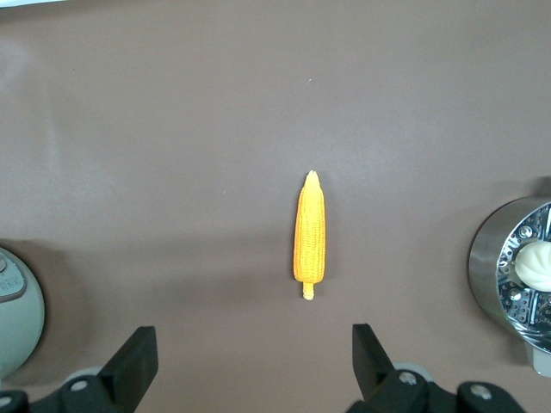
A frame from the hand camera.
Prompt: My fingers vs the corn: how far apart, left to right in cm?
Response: 6.5 to the right

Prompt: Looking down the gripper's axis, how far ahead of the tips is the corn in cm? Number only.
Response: 35.9

